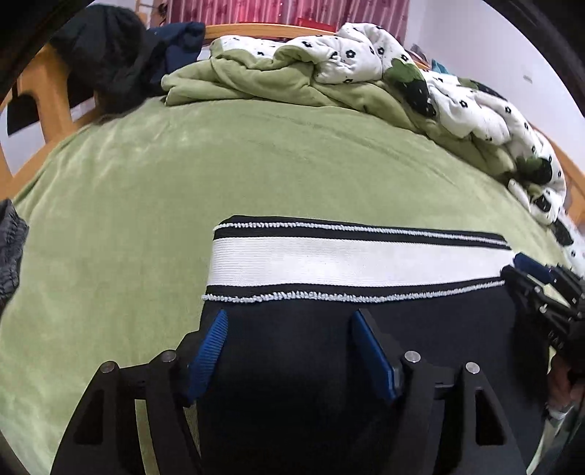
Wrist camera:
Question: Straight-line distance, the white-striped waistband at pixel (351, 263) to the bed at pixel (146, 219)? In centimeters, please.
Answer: ~19.4 centimetres

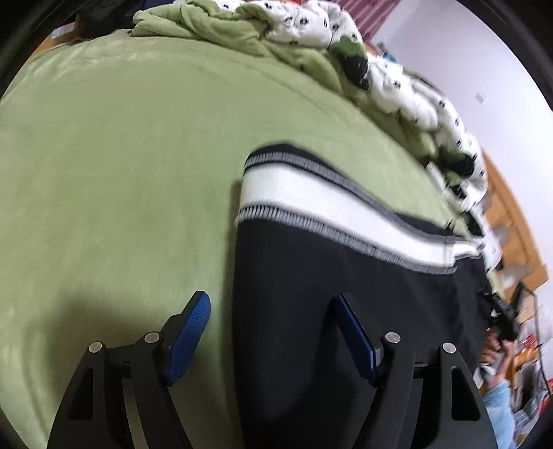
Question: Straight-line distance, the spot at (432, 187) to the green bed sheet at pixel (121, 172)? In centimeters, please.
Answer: ~79.5 centimetres

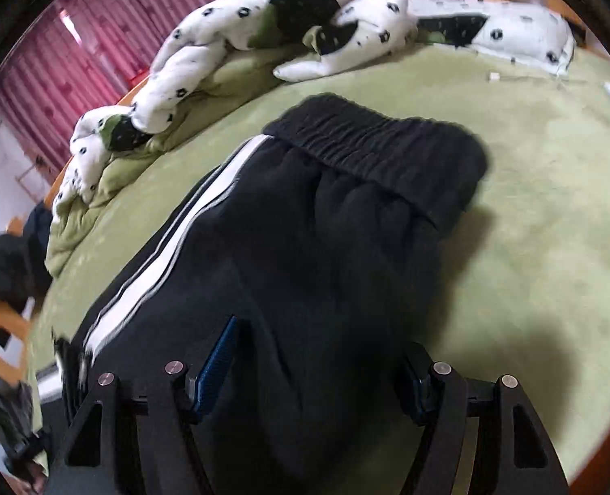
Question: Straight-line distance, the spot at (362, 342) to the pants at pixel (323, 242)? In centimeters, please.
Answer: ~4.8 centimetres

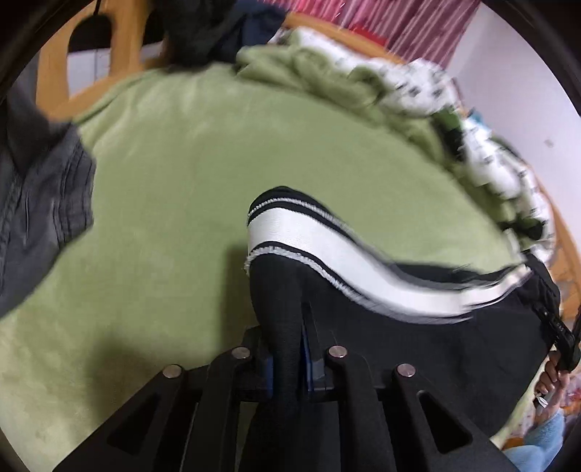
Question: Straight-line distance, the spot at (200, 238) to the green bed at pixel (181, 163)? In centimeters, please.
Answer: ~11.3 centimetres

